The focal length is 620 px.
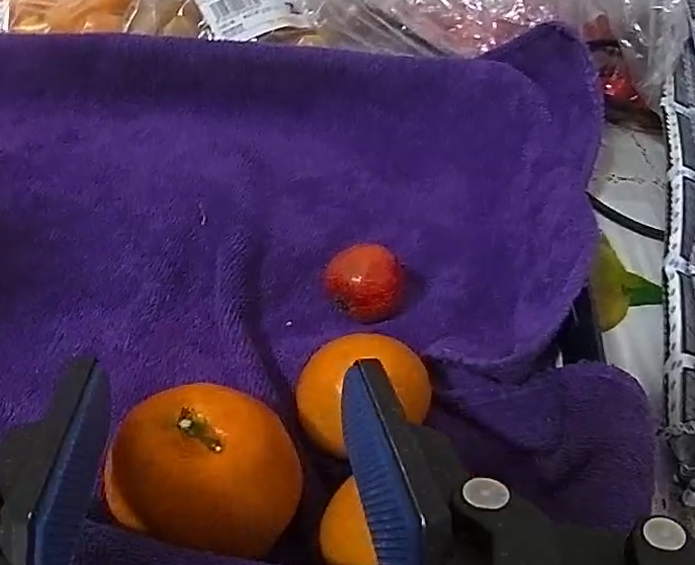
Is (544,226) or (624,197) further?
(624,197)

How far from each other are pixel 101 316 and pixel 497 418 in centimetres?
11.9

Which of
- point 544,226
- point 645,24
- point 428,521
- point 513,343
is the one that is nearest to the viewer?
point 428,521

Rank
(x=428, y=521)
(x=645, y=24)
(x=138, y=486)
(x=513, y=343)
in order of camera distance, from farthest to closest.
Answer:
1. (x=645, y=24)
2. (x=513, y=343)
3. (x=138, y=486)
4. (x=428, y=521)

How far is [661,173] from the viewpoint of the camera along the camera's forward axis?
26.6cm

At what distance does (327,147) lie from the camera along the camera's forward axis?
0.810 ft

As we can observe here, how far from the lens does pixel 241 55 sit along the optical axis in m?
0.245

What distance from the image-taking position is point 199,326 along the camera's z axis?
0.180m

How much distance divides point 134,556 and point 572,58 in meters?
0.235

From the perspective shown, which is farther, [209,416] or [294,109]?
[294,109]

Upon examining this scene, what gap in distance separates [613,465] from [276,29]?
0.236 meters

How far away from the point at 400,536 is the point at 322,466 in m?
0.072

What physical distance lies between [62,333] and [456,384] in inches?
4.55

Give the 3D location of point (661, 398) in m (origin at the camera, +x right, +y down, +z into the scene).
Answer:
(0.103, 0.039, 0.182)

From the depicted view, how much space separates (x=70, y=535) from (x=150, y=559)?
3.2 centimetres

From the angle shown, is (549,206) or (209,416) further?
(549,206)

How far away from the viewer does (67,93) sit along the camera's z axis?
0.828 feet

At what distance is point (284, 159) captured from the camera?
9.48 inches

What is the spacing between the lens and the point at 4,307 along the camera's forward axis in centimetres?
17.8

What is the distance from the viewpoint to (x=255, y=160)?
23.8cm

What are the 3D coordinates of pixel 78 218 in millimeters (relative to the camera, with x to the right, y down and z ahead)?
(-96, -22, 209)

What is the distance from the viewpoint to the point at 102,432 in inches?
3.90

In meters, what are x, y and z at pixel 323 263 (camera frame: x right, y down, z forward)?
(-0.008, -0.006, 0.203)
